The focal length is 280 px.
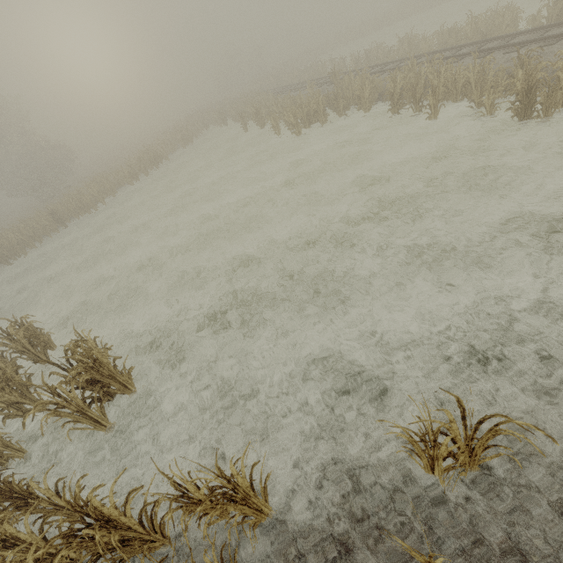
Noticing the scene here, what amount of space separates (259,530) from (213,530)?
723 millimetres

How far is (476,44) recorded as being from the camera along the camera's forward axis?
1362 cm

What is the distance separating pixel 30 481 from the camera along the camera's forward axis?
4207mm

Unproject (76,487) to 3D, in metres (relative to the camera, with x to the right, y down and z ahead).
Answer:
(-2.50, 2.52, 3.44)

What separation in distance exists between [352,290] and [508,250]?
125 inches

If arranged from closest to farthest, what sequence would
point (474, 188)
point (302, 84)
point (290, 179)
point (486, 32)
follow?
1. point (474, 188)
2. point (290, 179)
3. point (486, 32)
4. point (302, 84)

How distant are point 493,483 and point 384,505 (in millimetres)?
1289

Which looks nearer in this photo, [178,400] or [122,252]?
[178,400]

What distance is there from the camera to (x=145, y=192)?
21.7 m

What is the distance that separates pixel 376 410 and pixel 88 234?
20.9m

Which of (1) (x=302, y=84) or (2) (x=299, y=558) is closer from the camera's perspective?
(2) (x=299, y=558)

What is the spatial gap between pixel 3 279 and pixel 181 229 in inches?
567

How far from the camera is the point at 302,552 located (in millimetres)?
3455

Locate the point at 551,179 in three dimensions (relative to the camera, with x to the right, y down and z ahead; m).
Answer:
(6.48, -2.44, 6.77)

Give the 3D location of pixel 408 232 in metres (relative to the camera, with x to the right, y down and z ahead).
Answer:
(3.28, -1.26, 7.25)

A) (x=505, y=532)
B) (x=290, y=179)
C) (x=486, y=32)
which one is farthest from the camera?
(x=486, y=32)

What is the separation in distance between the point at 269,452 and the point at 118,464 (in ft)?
10.2

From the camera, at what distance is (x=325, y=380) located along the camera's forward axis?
506cm

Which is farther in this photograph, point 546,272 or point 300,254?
point 300,254

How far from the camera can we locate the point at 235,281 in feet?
28.1

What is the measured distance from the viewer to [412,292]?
5805 millimetres

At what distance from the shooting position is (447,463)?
358 centimetres
